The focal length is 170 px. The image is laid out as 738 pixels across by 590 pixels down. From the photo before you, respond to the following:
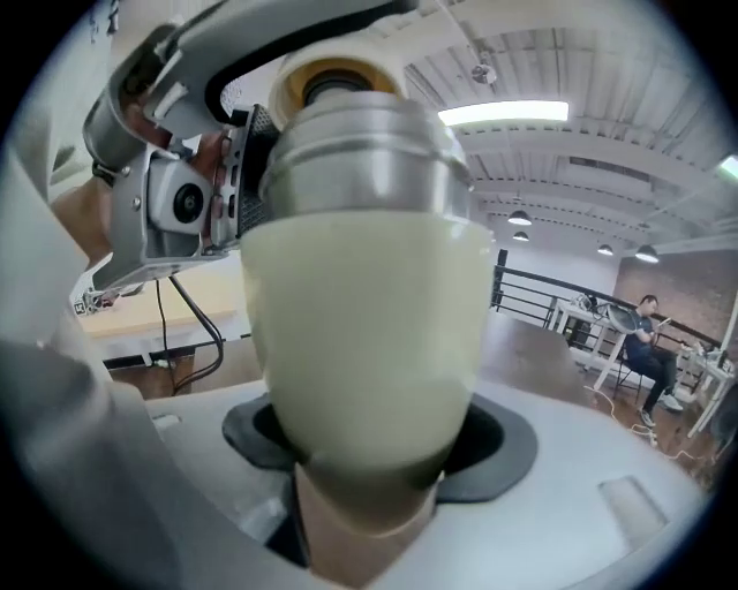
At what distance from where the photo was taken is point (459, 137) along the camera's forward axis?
6.386 feet

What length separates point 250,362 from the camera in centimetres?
33.9

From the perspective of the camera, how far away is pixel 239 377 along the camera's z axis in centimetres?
29.0

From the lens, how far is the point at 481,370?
15.41 inches

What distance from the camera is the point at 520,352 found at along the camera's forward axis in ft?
1.537

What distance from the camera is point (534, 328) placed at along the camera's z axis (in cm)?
65.2

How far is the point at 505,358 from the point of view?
0.435 m

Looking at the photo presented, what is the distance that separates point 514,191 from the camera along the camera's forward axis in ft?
9.257
